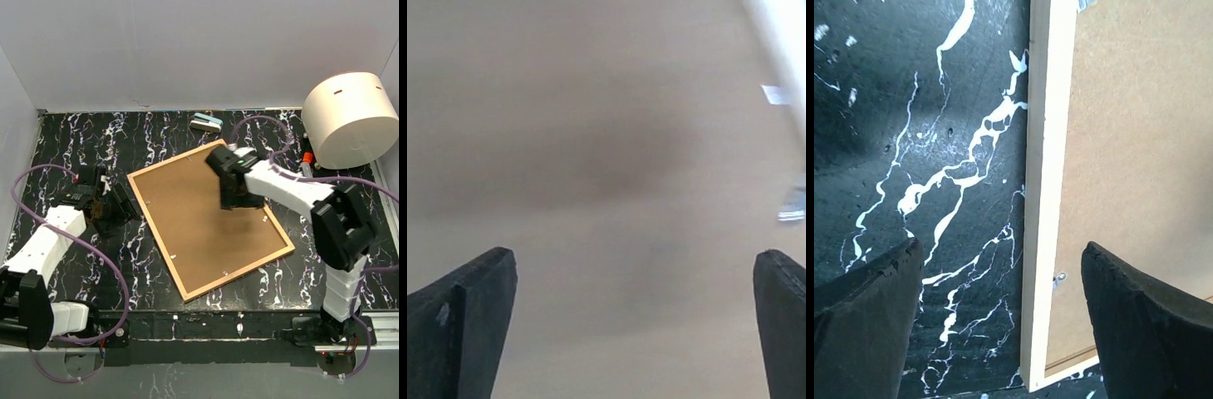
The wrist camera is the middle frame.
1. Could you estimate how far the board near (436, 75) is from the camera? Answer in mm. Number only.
167
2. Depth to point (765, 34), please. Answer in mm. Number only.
169
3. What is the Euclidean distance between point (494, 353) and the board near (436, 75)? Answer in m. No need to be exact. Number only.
0.08
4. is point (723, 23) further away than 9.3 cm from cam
Yes
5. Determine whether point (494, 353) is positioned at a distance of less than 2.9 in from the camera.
No
